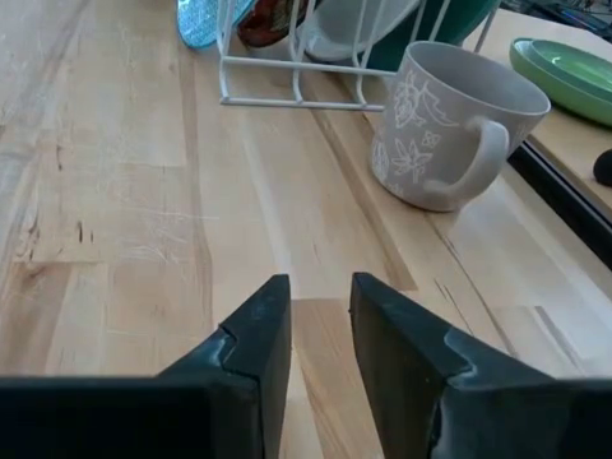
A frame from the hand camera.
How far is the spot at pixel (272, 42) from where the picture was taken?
about 435 mm

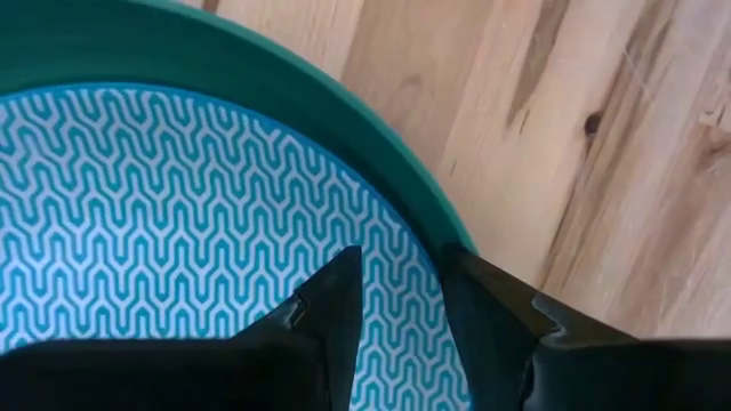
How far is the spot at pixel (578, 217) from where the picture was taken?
about 144 mm

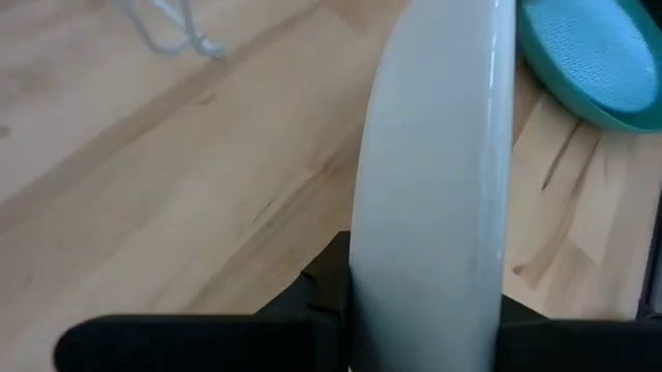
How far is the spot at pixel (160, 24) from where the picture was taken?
about 246 mm

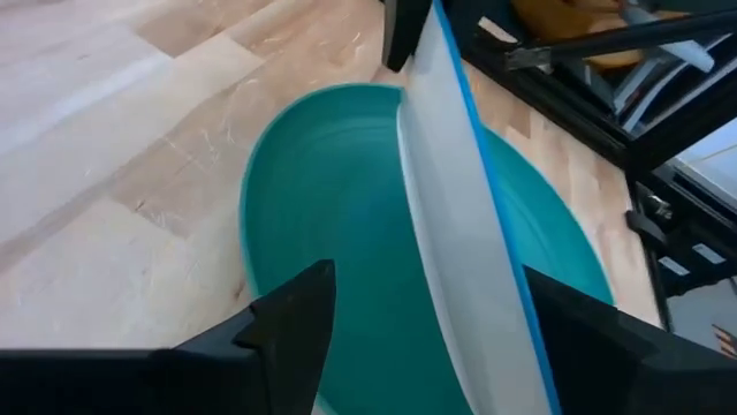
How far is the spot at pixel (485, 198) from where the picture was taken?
about 81 mm

